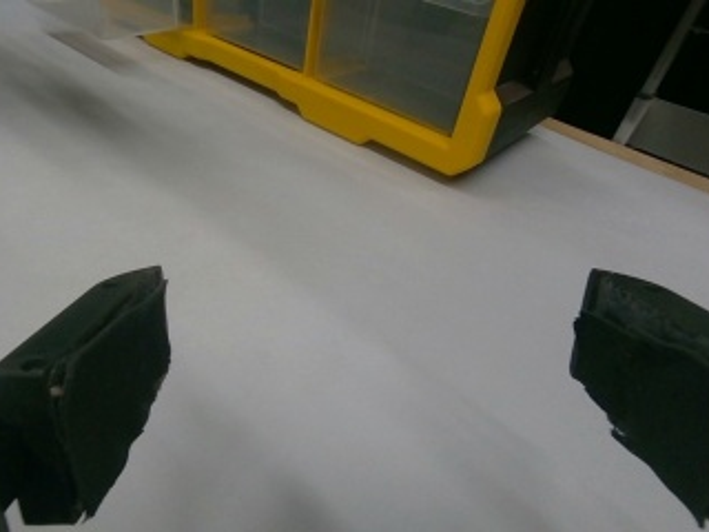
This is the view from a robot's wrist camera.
which one closer to camera, the spot at (326, 287) or the spot at (326, 382)?
A) the spot at (326, 382)
B) the spot at (326, 287)
Answer: A
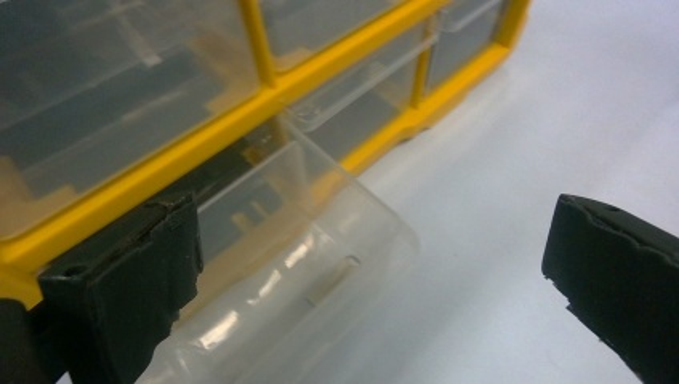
which one closer to camera, the spot at (104, 109) or the spot at (540, 292)?
A) the spot at (540, 292)
B) the spot at (104, 109)
Answer: B
